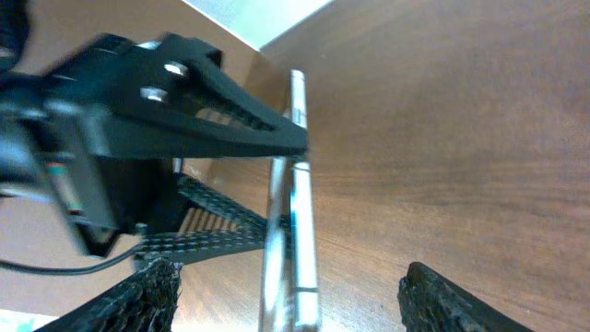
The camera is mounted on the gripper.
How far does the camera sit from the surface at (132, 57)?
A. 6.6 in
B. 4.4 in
B
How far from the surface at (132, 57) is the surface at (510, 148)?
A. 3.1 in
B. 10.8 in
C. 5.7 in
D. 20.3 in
B
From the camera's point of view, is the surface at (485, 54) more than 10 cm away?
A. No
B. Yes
B
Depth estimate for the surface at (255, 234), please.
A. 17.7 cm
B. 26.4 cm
A
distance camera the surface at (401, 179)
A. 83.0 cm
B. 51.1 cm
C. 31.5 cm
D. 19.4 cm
C
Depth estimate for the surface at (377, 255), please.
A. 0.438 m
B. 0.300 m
B
